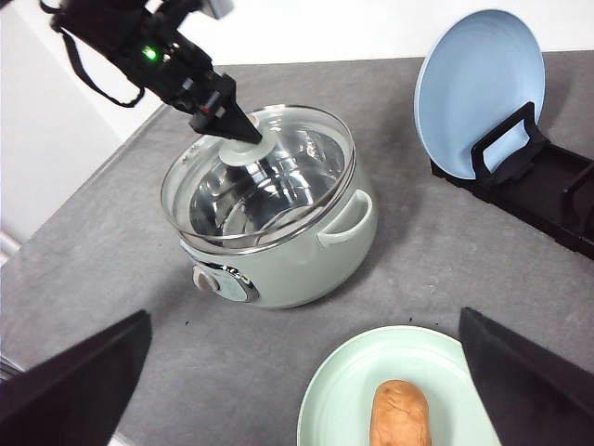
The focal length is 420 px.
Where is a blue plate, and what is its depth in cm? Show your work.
Position in the image: (484, 70)
Opposite edges: (421, 141), (533, 37)
Span in pixels = sqrt((533 - 421)**2 + (141 - 37)**2) = 153 px
True span ~ 19.1 cm
Distance from the camera = focal length * true span / span in pixels = 420 * 19.1 / 153 = 52.4 cm
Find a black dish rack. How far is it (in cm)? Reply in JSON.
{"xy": [543, 183], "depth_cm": 52.2}
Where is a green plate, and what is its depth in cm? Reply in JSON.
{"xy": [418, 355], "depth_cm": 43.5}
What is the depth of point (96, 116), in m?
1.558
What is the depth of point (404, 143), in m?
0.662
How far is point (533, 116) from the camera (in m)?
0.533
